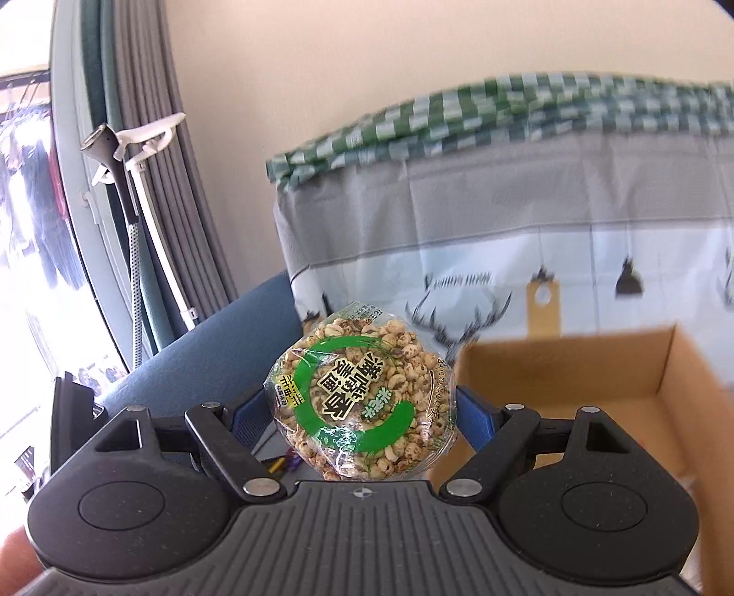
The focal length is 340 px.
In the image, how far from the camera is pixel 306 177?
63.1 cm

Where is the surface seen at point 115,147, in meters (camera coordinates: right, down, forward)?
(-0.555, -0.358, 0.556)

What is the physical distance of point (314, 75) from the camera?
28.34 inches

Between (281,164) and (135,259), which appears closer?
(281,164)

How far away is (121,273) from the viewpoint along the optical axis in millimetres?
874

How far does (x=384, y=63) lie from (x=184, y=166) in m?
0.662

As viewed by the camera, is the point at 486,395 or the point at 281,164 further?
the point at 281,164

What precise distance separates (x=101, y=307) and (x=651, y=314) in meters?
1.406

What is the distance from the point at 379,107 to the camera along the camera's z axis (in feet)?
2.304

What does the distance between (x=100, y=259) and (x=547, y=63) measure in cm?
133.9

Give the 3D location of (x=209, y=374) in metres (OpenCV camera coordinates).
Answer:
(-0.212, 0.092, 0.432)

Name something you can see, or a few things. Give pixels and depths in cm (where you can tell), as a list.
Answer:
- green ring label (363, 394)
- green checked fabric (505, 110): 48.0 cm
- white hook (138, 138): 57.4 cm
- cardboard box (597, 381): 33.7 cm

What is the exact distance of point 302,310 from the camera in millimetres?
611

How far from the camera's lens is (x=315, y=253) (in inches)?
26.13

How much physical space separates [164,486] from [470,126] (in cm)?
60.7

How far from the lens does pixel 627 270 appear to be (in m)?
0.453

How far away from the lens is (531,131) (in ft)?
1.569

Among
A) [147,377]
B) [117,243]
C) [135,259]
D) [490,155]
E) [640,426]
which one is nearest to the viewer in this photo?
[640,426]
